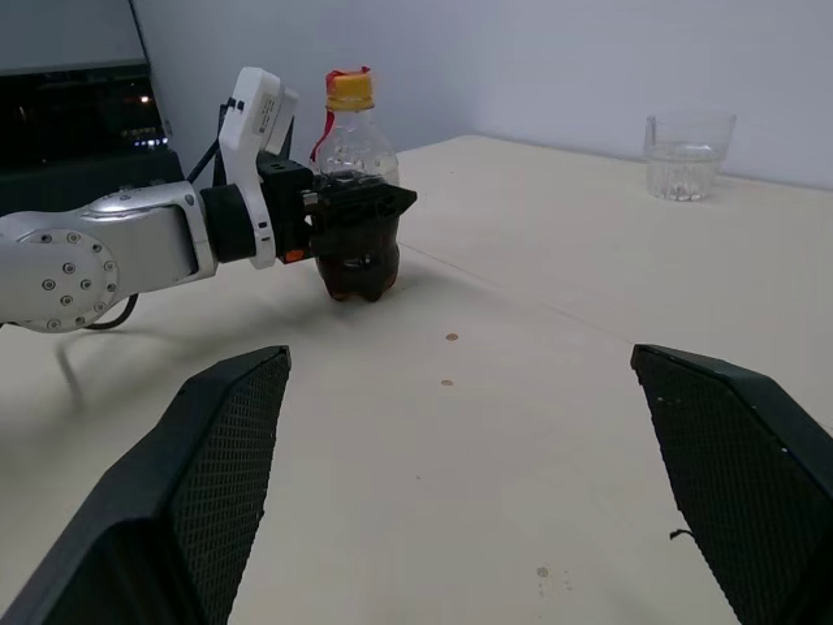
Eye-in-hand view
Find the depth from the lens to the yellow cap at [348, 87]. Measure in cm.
35.1 centimeters
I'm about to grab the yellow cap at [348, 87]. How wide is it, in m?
0.031 meters
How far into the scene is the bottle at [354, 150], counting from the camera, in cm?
36.6 centimeters
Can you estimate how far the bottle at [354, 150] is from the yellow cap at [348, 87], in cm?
4.2 centimeters
